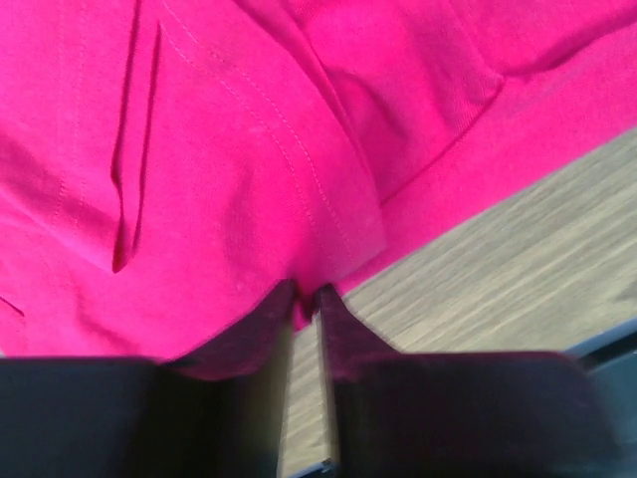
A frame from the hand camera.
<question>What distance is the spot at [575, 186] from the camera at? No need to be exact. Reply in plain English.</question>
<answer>Looks like 14 cm.</answer>
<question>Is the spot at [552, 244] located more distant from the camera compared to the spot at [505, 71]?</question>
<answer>yes</answer>
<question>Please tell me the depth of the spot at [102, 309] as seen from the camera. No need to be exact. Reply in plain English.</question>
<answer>The camera is 19 cm from the spot at [102, 309].</answer>
